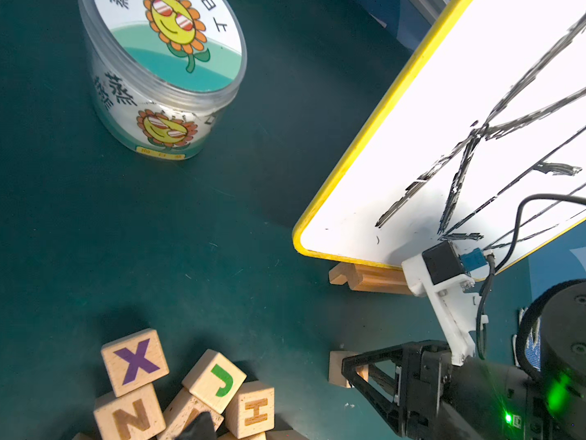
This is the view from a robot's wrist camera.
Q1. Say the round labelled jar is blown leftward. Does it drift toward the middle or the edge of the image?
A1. the edge

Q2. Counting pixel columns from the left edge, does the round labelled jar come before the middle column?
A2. yes

